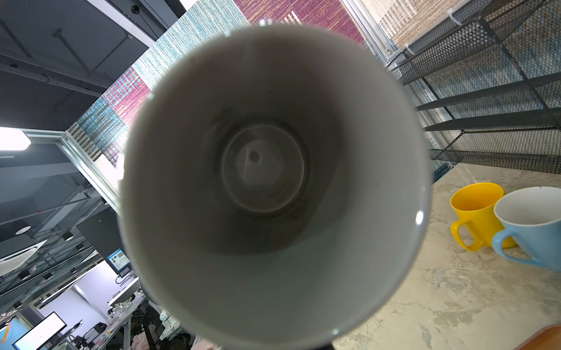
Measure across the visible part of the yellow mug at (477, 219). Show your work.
Real span ≈ 12.7 cm
Edges: (477, 183), (477, 250)
Span in pixels = 250 − 183 = 67 px
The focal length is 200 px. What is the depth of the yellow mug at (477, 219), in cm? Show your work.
Depth = focal length × real span ÷ span in pixels = 200 × 12.7 ÷ 67 = 37.9 cm
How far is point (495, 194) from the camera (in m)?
0.381
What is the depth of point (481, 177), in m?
0.541
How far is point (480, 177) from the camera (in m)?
0.545
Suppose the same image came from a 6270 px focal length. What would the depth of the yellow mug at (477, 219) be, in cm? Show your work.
Depth = focal length × real span ÷ span in pixels = 6270 × 12.7 ÷ 67 = 1188.5 cm
